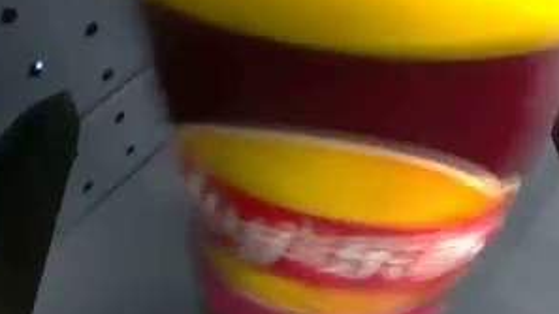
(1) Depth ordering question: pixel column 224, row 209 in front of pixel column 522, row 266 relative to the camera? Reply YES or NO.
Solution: YES
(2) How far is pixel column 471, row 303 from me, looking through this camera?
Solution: around 246 mm
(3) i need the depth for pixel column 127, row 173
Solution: around 289 mm
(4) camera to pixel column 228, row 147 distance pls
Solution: around 87 mm
